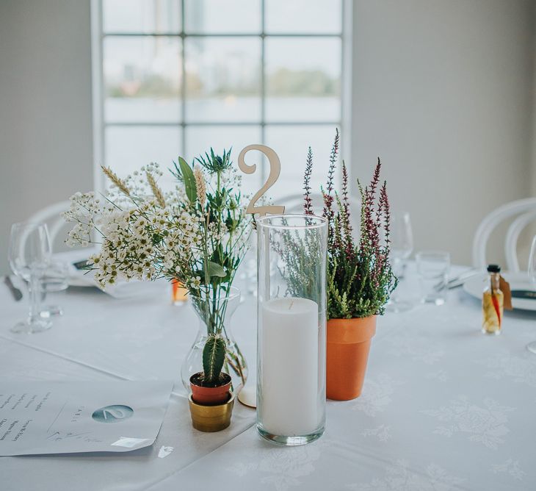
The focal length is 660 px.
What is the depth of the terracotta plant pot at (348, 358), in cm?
103.0
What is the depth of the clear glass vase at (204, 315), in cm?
99.7
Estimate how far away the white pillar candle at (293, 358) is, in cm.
90.2
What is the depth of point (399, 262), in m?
1.712
